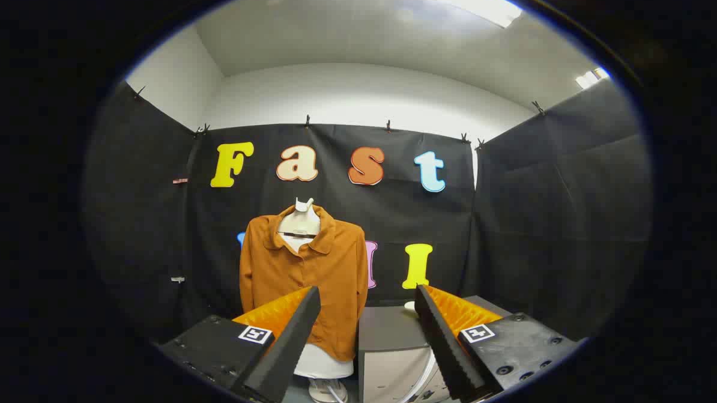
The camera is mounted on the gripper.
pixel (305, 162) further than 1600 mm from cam No.
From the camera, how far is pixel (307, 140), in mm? Close to 1100 mm.
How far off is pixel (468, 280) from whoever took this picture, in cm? Depth: 100.2 cm.
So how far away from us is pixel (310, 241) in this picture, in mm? Pixel (310, 241) sits about 612 mm away.
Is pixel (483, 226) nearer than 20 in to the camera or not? No.
